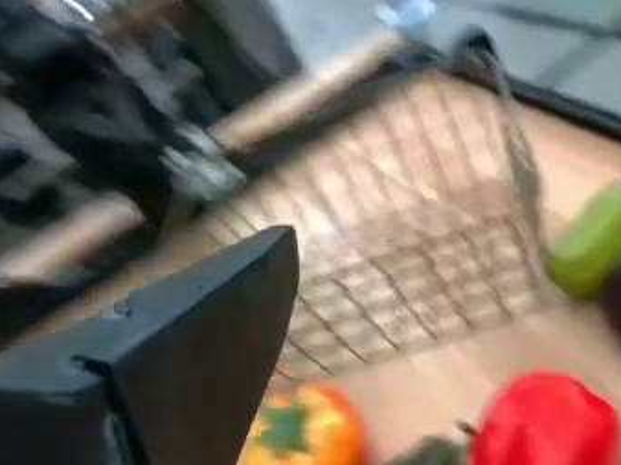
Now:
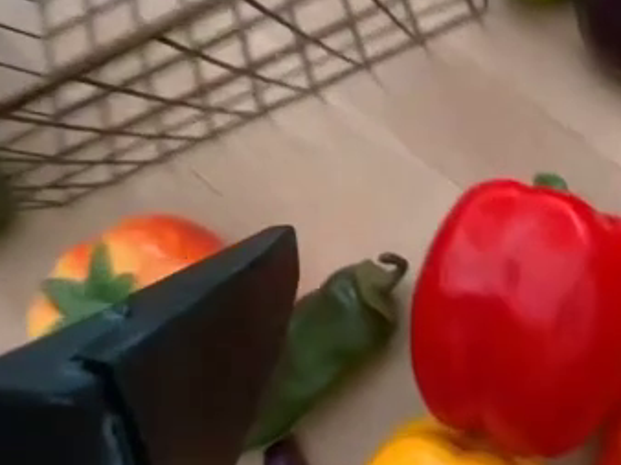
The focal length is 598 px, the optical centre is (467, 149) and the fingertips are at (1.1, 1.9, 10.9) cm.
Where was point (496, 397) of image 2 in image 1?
out of view
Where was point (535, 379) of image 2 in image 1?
out of view
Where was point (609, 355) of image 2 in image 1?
out of view
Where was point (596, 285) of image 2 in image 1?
[584, 435]
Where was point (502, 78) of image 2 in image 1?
[558, 346]
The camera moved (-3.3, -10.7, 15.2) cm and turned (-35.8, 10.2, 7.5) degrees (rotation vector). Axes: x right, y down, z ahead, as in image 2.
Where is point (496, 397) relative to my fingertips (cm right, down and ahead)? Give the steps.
In image 1: out of view, so can't triangulate
Estimated depth ≈ 17.8 cm
Right of the camera = (x - centre x) · depth / focal length = (496 - 467) · 17.8 / 598 = 0.9 cm
Down from the camera = (y - centre y) · depth / focal length = (397 - 149) · 17.8 / 598 = 7.4 cm
Offset = (right, down, depth) - fingertips = (0.9, 7.4, 17.8) - (1.1, 1.9, 10.9) = (-0.2, 5.5, 6.9) cm
If I closed now, would that point be between the fingertips? no
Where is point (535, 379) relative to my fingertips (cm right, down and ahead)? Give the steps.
In image 1: out of view, so can't triangulate
Estimated depth ≈ 17.6 cm
Right of the camera = (x - centre x) · depth / focal length = (535 - 467) · 17.6 / 598 = 2.0 cm
Down from the camera = (y - centre y) · depth / focal length = (379 - 149) · 17.6 / 598 = 6.8 cm
Offset = (right, down, depth) - fingertips = (2.0, 6.8, 17.6) - (1.1, 1.9, 10.9) = (0.9, 4.9, 6.7) cm
If I closed now, would that point be between the fingertips? no
